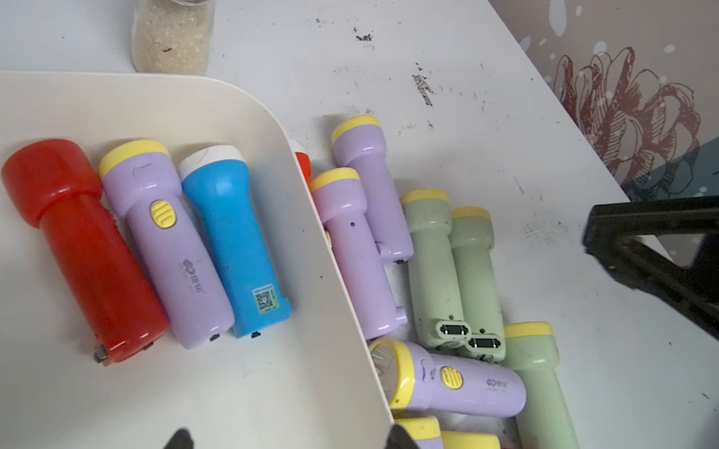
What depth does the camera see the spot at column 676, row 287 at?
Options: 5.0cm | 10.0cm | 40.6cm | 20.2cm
20.2cm
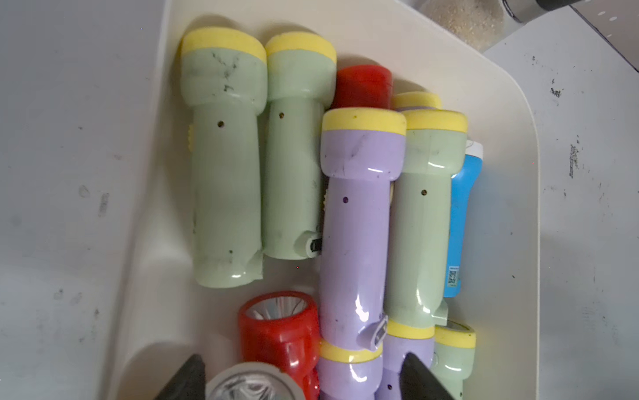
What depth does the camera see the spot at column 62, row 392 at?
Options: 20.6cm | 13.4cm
13.4cm
